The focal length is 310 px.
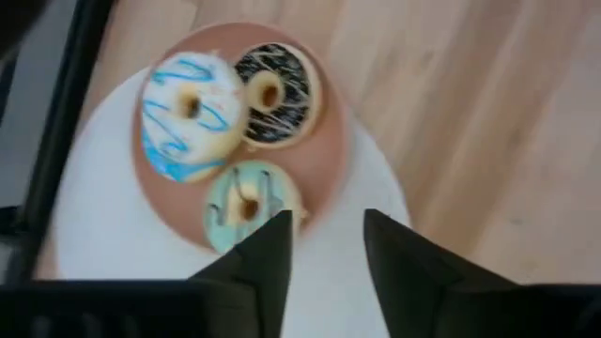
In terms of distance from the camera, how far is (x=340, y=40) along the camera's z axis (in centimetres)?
25.5

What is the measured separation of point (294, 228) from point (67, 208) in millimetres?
260

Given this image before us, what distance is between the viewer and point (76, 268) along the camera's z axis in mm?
319

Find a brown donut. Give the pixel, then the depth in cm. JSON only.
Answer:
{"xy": [274, 93], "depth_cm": 23.5}

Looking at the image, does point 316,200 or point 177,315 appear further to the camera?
point 316,200

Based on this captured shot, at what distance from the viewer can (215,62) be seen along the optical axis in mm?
210

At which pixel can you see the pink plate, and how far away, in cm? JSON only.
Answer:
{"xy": [324, 151], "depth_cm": 25.1}

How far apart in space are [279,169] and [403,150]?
10.2cm

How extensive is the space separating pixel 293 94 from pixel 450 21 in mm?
137

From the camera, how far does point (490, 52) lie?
0.23 meters

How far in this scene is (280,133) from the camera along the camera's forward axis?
0.23m

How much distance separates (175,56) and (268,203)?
12.6 centimetres

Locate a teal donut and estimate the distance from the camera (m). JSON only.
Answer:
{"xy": [249, 196], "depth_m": 0.236}

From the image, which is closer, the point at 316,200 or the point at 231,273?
the point at 231,273

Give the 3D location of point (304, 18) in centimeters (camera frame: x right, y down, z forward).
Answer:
(0.2, -13.3, 26.1)

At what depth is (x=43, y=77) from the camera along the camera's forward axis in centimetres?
30.4

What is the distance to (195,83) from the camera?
21.0 centimetres

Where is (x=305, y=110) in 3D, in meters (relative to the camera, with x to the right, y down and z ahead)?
(0.002, -0.046, 0.226)

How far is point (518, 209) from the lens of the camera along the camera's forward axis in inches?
9.08

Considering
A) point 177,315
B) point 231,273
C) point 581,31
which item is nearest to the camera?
point 177,315
